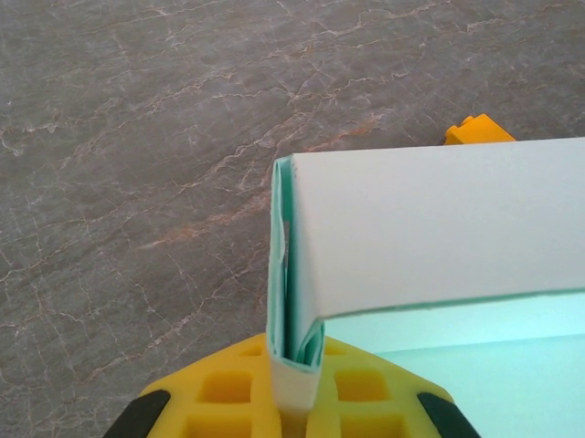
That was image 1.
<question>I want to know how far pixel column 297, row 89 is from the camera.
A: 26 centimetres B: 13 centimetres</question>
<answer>A</answer>
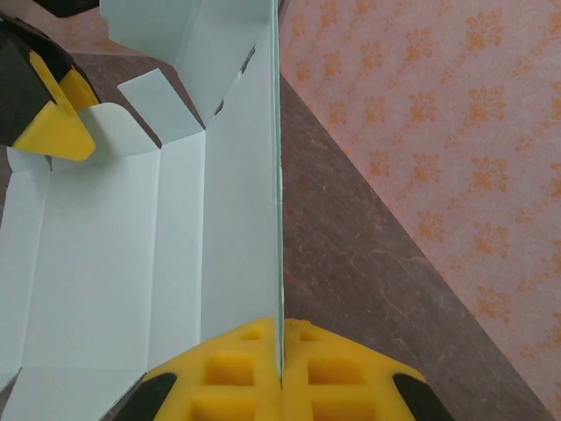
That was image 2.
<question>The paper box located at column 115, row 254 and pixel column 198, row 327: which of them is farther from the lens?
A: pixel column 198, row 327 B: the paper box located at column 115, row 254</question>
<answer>B</answer>
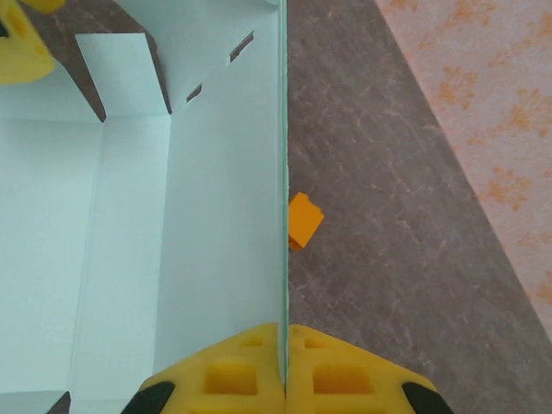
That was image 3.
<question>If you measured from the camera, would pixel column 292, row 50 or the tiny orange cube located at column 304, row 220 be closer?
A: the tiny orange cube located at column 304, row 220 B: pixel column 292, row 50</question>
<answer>A</answer>
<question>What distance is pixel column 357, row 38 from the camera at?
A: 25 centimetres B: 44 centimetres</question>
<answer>B</answer>
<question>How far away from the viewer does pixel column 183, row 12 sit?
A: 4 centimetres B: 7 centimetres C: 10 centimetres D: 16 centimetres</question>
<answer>D</answer>
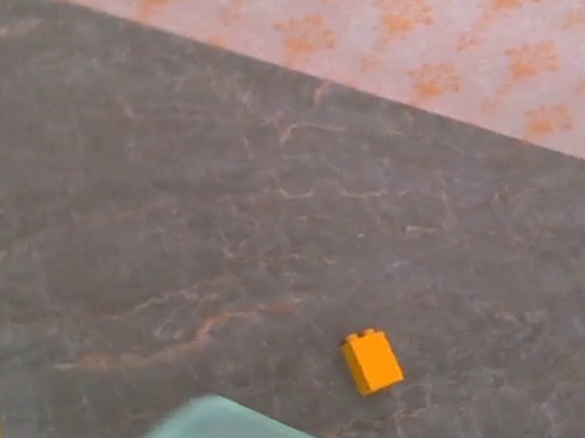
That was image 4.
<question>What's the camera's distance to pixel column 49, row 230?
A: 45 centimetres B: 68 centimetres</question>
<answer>A</answer>
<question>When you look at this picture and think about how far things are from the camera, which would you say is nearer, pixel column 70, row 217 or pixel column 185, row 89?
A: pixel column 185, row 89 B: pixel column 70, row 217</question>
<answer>B</answer>
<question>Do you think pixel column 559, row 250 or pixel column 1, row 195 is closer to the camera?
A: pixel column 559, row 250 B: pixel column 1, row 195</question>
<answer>B</answer>
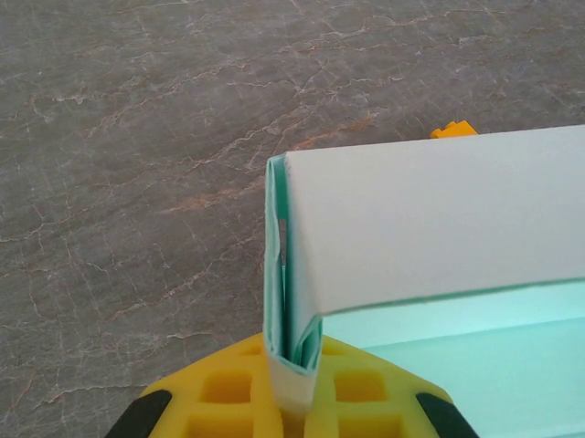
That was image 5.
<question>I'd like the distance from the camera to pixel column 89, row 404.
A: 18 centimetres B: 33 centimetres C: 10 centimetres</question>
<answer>A</answer>
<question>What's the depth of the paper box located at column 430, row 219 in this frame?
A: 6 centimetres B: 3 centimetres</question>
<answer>A</answer>
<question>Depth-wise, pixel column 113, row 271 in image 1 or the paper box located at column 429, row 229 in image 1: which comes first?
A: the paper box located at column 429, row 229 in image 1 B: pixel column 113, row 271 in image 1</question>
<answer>A</answer>
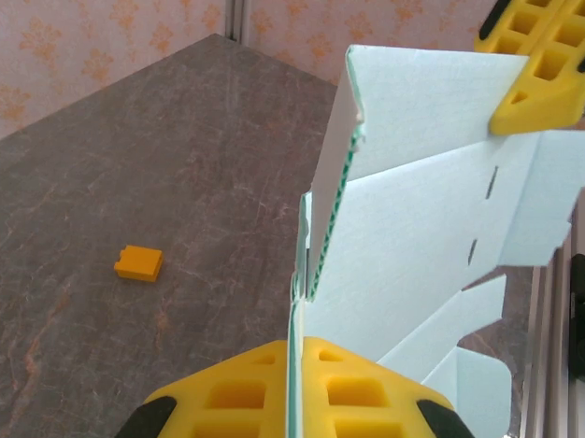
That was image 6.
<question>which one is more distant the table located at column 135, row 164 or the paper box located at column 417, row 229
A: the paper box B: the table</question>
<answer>B</answer>
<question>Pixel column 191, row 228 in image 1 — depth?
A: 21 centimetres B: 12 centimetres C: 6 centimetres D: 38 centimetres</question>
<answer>A</answer>
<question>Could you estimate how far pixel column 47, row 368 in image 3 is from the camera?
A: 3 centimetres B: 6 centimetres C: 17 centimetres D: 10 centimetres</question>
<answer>C</answer>
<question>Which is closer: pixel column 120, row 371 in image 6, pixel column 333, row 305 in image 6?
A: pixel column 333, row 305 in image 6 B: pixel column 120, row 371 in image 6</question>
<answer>A</answer>
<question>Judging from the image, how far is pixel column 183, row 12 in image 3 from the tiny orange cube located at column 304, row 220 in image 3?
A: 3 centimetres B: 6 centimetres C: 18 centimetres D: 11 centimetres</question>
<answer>C</answer>
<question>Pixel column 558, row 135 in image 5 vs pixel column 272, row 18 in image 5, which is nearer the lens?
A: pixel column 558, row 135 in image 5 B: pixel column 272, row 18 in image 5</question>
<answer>A</answer>
